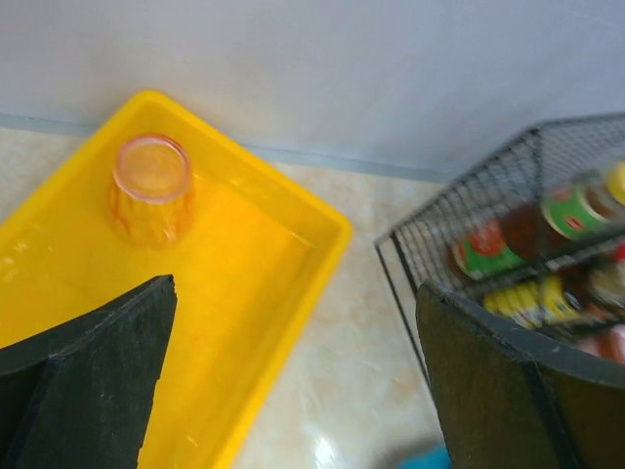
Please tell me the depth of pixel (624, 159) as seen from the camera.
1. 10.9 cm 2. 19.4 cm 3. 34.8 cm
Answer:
3. 34.8 cm
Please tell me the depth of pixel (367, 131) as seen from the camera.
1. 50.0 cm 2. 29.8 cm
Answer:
1. 50.0 cm
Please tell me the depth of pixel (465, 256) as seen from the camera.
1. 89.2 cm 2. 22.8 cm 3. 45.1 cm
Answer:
3. 45.1 cm
